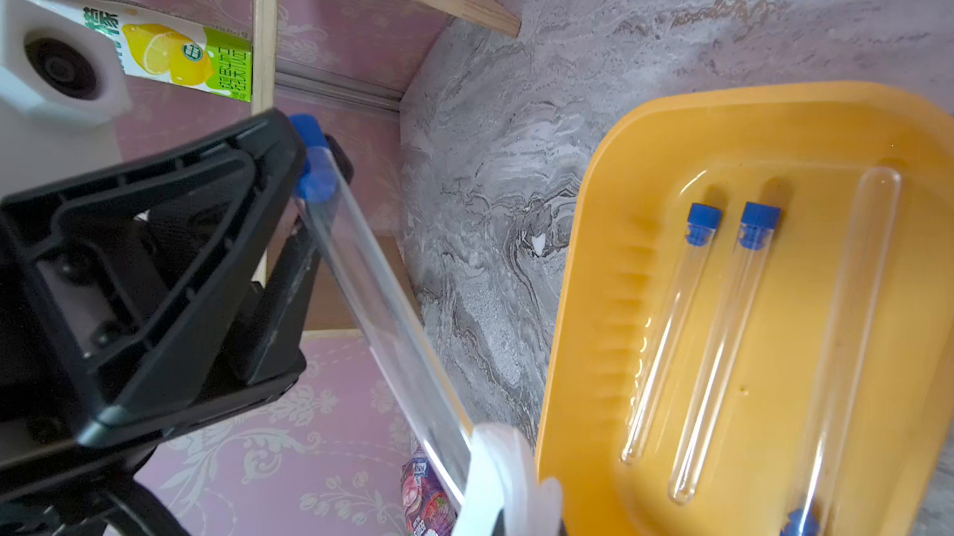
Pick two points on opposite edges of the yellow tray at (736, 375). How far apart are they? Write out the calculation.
Physical span ≈ 16.8 cm
Edge pixels: (555, 344), (952, 413)
Span in the image = √((952 − 555)² + (413 − 344)²) = 403 px
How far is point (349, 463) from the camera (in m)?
0.67
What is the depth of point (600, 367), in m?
0.27
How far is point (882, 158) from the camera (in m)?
0.17
